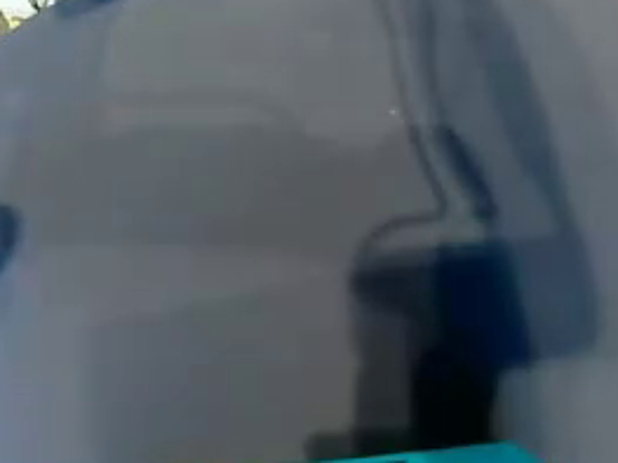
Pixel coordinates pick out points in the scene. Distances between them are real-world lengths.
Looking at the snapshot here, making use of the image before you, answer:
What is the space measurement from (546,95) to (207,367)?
1.252 ft

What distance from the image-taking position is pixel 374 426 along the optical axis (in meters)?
0.354

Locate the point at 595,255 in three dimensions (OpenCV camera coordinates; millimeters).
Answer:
(229, 7, 356)

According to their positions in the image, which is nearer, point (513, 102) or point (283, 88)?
point (513, 102)

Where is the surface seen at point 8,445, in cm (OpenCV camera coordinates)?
(-33.4, 19.9, 43.1)

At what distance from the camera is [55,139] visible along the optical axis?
1.716 ft

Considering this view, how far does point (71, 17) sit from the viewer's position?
23.32 inches

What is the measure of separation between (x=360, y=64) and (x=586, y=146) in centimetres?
21.5

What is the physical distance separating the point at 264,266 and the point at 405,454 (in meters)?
0.189

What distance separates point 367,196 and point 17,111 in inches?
18.72

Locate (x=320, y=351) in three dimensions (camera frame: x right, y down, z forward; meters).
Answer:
(0.009, 0.093, 0.381)

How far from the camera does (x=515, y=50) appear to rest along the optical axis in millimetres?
428

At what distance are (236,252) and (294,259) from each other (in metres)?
0.053

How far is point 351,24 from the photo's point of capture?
472 mm

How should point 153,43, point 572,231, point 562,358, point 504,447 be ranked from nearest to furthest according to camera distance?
point 504,447 → point 562,358 → point 572,231 → point 153,43

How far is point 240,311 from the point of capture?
1.333ft

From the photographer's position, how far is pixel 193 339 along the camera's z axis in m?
0.409

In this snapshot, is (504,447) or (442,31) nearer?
(504,447)

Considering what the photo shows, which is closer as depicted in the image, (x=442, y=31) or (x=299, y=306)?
(x=299, y=306)

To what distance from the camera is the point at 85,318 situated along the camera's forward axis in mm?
443

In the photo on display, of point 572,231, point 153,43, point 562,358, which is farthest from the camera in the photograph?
point 153,43

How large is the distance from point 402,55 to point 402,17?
0.051 meters

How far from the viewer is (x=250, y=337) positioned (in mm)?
398
